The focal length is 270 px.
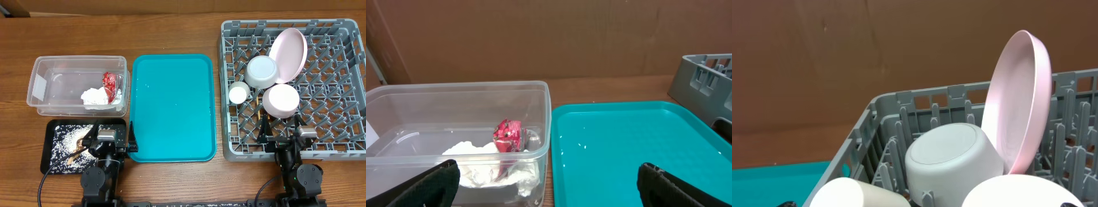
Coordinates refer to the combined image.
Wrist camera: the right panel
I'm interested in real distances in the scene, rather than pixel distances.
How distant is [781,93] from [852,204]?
1.696 ft

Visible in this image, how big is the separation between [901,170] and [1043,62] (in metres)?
0.240

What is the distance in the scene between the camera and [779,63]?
619mm

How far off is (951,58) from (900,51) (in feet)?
0.361

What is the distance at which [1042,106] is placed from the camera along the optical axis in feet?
0.768

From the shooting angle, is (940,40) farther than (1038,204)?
Yes

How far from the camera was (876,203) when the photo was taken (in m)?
0.230

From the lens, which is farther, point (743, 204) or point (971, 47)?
point (971, 47)

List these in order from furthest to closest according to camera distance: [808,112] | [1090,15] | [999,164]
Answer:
[808,112], [1090,15], [999,164]

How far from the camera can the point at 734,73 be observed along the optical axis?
642mm

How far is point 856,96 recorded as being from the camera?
634mm

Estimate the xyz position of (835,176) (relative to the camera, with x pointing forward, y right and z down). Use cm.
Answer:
(29.0, -8.7, 8.0)

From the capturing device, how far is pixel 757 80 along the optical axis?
0.643 m

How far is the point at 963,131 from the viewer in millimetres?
321

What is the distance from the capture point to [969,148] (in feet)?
0.937

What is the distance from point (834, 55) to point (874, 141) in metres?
0.259

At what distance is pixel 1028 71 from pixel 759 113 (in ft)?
2.096

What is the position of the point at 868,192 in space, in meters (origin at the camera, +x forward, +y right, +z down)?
(0.234, -0.041, 0.079)

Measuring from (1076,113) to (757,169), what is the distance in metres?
0.570

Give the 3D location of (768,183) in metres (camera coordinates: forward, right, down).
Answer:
(0.464, -0.255, 0.139)

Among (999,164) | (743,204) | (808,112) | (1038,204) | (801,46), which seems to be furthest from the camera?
(808,112)

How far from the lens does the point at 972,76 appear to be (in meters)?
0.586

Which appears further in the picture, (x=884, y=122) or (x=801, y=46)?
(x=801, y=46)
